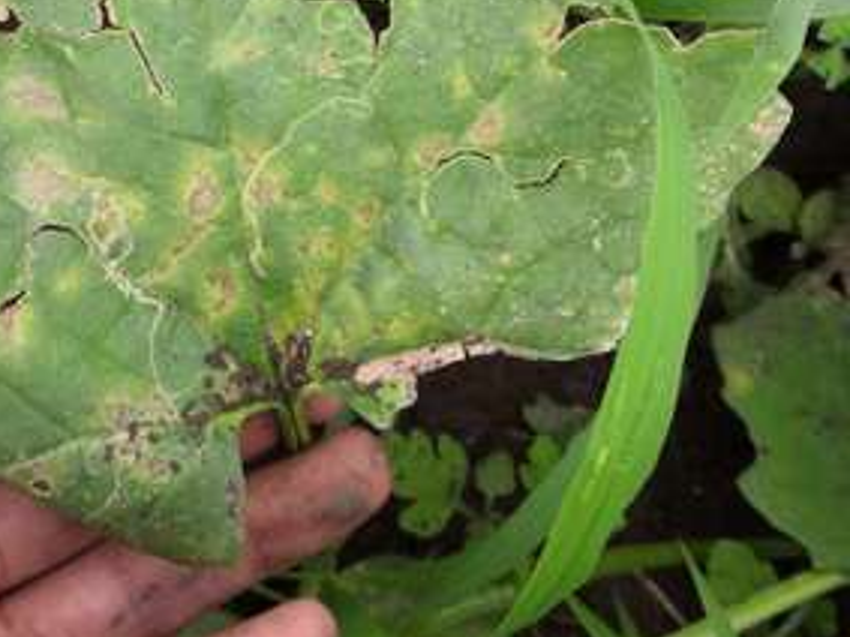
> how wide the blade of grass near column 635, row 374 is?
around 0.013 m
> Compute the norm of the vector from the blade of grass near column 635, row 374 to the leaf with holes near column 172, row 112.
around 0.109 m
